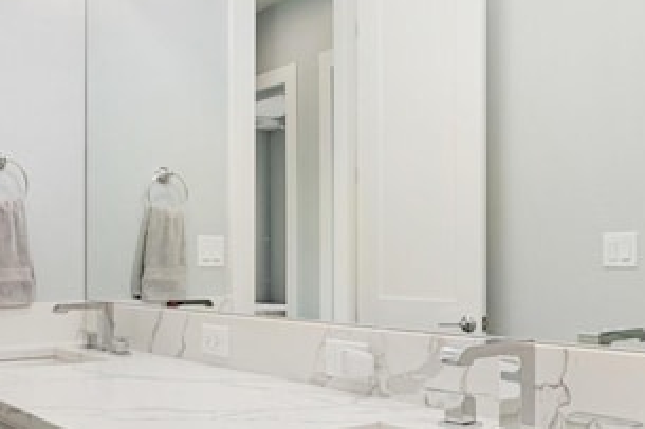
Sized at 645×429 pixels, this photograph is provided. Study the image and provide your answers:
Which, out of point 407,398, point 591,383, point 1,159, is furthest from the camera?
point 1,159

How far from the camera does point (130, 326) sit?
222cm

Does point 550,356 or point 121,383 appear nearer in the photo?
point 550,356

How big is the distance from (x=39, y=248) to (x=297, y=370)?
105 cm

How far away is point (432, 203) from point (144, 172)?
42.8 inches

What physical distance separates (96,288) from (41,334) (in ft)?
0.68

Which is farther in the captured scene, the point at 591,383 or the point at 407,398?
the point at 407,398

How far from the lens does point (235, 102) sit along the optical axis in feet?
6.44

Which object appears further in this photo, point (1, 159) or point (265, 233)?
point (1, 159)

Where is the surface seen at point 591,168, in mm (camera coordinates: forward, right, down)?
(1229, 398, -67)

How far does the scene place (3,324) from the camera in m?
2.18

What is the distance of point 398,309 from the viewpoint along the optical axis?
1.48 metres

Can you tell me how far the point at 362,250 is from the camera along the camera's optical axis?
1.57 m

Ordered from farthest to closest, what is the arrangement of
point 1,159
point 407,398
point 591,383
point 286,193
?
1. point 1,159
2. point 286,193
3. point 407,398
4. point 591,383

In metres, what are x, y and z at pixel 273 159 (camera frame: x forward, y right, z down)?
(1.83, -0.11, -0.12)

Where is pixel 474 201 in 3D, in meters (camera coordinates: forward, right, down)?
(1.38, 0.26, -0.02)

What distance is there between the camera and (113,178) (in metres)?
2.34

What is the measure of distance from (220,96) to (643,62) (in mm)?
1104

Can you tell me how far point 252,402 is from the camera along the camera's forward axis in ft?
4.47

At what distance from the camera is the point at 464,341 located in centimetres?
133

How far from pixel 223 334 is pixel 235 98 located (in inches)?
22.7

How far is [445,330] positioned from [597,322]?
29 cm

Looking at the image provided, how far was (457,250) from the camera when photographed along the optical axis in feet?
4.58
